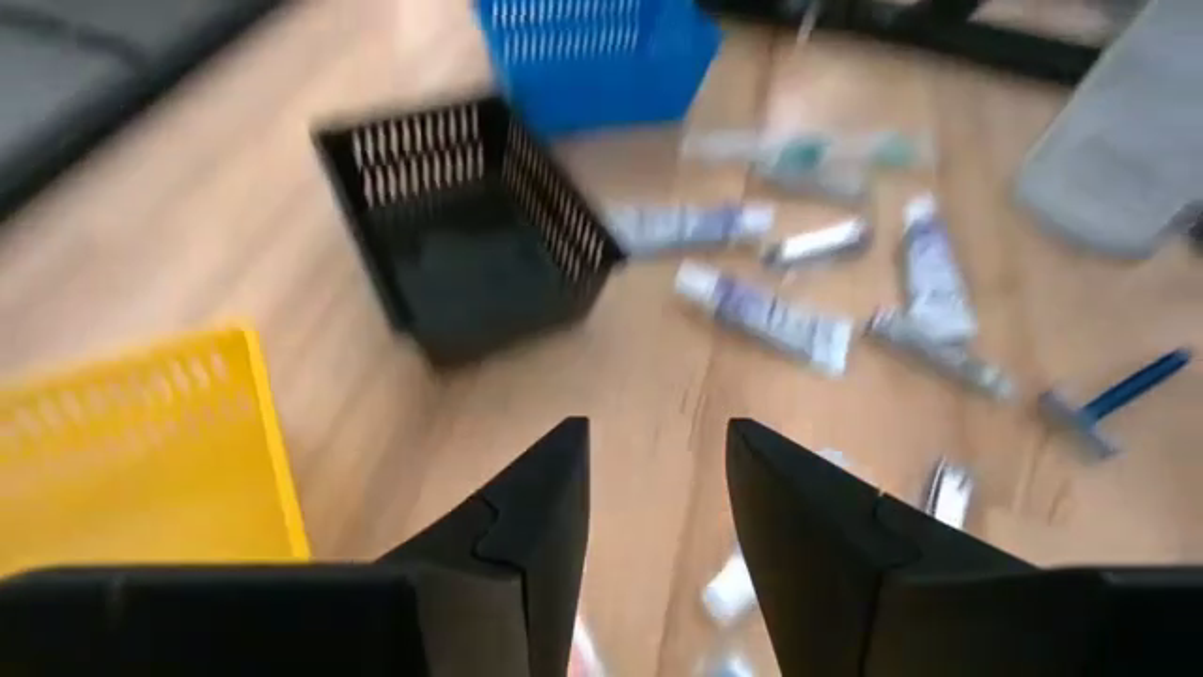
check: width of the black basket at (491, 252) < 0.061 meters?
No.
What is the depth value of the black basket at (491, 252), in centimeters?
Around 35.0 centimeters.
